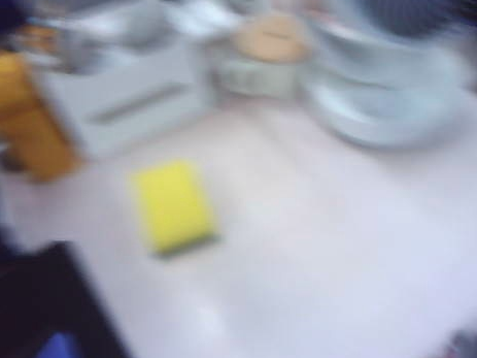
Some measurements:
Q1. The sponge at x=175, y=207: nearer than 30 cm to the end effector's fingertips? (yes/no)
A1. no

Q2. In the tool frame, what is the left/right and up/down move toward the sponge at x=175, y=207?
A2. 13.3 cm left and 22.0 cm down

